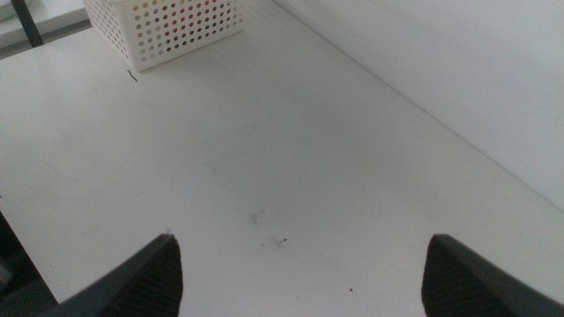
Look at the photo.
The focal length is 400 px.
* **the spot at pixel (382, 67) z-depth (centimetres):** 72.6
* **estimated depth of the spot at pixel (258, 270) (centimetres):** 49.2
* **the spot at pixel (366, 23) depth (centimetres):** 70.4
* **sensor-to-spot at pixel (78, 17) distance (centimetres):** 74.6
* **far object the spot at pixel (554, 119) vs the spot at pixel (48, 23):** spot at pixel (48, 23)
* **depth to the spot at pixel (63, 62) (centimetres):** 66.5
